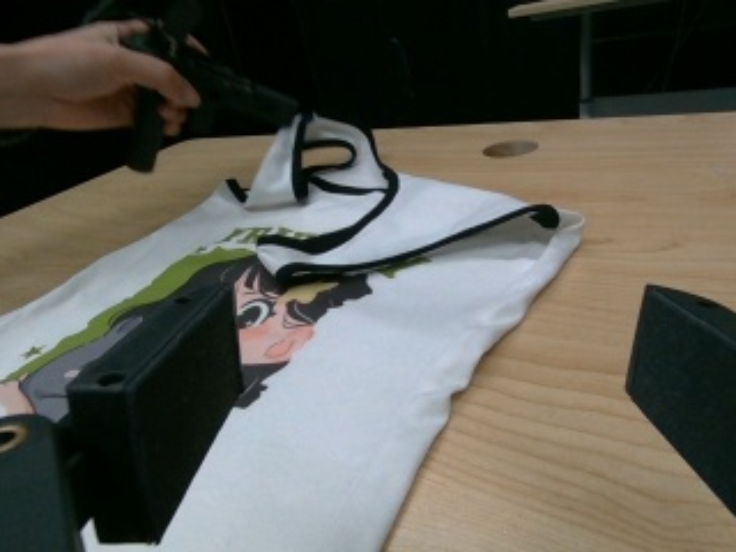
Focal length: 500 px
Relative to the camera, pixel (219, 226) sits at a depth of 16.4 in.
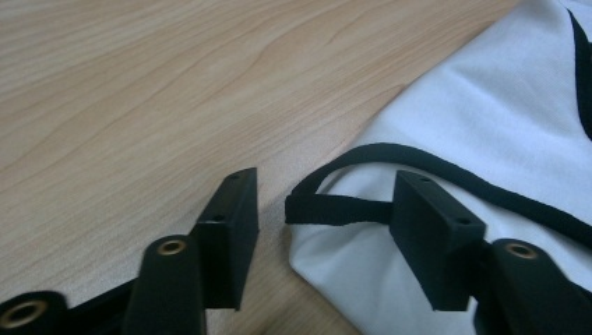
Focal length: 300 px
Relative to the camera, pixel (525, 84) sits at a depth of 5.8 in.
